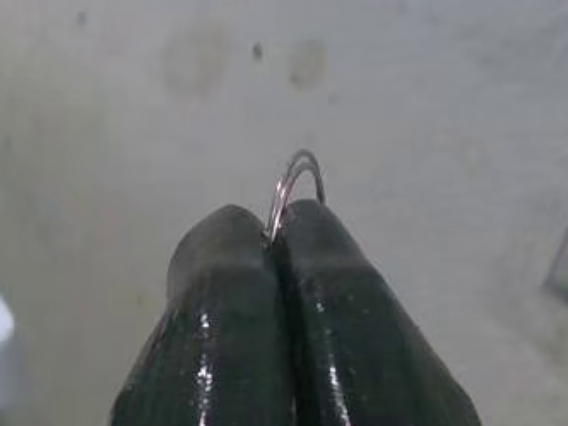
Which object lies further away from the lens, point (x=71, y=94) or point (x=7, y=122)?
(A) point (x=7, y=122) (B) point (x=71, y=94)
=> (A) point (x=7, y=122)
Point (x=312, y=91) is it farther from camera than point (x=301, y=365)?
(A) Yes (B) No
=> (A) Yes
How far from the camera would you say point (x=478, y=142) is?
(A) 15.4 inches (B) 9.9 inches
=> (B) 9.9 inches
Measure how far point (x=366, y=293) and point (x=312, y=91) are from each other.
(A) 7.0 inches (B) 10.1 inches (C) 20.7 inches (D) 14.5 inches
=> (B) 10.1 inches
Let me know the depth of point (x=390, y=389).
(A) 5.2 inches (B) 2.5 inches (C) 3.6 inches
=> (B) 2.5 inches
